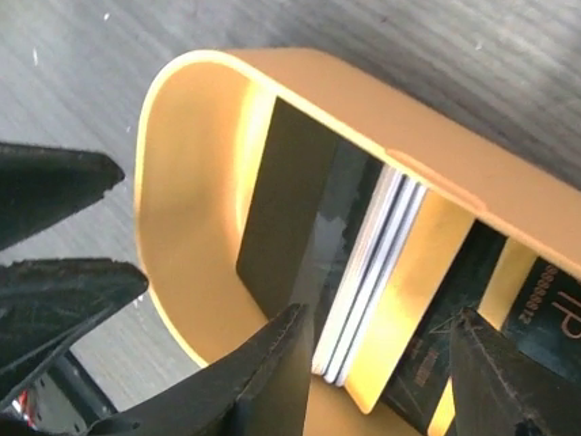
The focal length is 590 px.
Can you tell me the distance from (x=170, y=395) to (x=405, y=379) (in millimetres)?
97

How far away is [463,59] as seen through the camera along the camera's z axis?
0.15m

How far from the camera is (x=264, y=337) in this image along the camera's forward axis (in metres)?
0.12

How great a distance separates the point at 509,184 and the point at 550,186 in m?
0.01

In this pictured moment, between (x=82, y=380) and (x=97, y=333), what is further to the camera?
(x=82, y=380)

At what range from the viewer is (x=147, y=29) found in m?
0.24

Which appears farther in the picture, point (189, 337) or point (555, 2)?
point (189, 337)

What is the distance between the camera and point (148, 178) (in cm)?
18.9

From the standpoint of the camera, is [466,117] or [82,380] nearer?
[466,117]

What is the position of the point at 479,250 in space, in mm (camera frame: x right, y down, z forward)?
(47, 8, 140)

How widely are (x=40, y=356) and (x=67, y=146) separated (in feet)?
0.49

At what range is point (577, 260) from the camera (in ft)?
0.33

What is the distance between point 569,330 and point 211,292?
0.393 feet

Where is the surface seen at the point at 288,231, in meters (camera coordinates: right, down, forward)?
(0.000, 0.004, 0.187)

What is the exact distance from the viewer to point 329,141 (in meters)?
0.17

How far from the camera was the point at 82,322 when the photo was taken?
7.21 inches

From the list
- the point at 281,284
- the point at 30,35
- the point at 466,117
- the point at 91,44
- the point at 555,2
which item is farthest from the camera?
the point at 30,35

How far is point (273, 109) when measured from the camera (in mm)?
181

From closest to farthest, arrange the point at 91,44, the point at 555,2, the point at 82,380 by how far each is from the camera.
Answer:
the point at 555,2 → the point at 91,44 → the point at 82,380

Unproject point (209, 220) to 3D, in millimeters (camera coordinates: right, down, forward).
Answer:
(-26, 1, 207)

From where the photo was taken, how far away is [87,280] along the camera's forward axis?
0.17 meters

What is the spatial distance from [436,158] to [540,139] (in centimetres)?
3.5

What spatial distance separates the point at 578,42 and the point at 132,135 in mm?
191
